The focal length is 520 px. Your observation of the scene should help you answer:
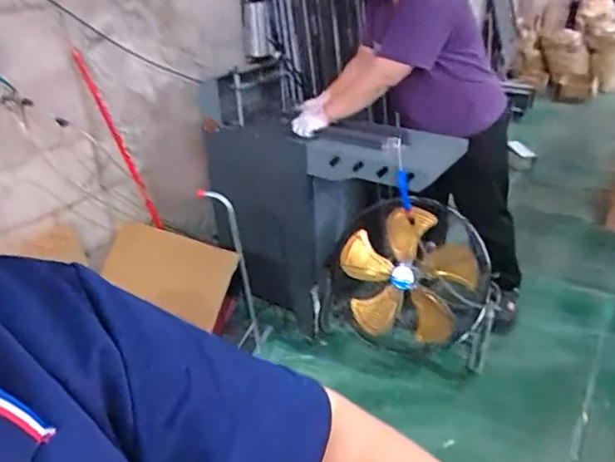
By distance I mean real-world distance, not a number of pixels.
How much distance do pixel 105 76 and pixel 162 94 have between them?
21.1cm

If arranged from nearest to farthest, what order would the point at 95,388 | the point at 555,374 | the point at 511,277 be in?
the point at 95,388 → the point at 555,374 → the point at 511,277

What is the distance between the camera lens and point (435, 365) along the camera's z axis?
70.27 inches

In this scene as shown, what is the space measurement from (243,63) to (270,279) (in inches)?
29.22

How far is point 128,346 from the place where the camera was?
227mm

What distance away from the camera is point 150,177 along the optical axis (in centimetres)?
183.1

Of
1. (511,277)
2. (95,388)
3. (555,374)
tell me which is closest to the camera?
(95,388)

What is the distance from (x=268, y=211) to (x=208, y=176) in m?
0.263

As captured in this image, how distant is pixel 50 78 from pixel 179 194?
0.545 m

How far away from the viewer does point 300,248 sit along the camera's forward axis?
1.728 metres

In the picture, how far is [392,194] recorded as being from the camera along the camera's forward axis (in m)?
1.651

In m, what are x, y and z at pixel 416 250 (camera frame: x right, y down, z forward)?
(0.352, 0.063, 1.669)

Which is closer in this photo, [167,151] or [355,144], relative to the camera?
[355,144]

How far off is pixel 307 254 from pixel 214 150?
0.475 meters

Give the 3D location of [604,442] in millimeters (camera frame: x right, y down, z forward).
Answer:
(867, 617, 1513)

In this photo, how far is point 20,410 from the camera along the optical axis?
0.177 meters

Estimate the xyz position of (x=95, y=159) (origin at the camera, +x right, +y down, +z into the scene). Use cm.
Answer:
(-65.7, -22.0, 160.4)

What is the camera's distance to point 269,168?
5.461 ft

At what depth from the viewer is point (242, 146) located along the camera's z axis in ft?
5.572

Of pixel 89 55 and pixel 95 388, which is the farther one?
pixel 89 55

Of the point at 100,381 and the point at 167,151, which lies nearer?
the point at 100,381

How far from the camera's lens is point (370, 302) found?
69.18 inches

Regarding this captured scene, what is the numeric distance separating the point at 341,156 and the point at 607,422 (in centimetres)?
112.0
